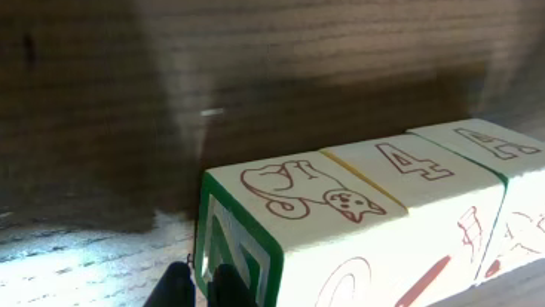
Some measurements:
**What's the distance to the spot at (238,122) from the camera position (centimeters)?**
10.4 centimeters

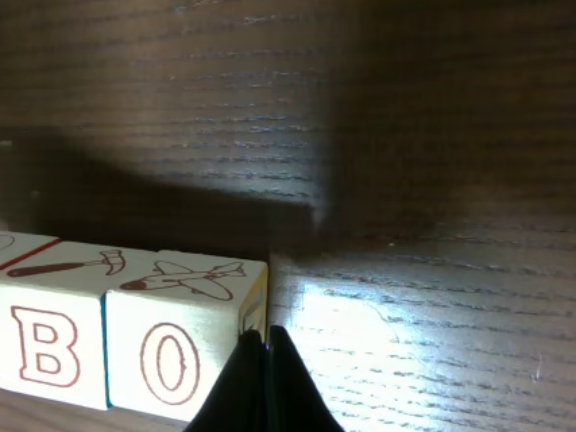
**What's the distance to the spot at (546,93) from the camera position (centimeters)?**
9.1 centimeters

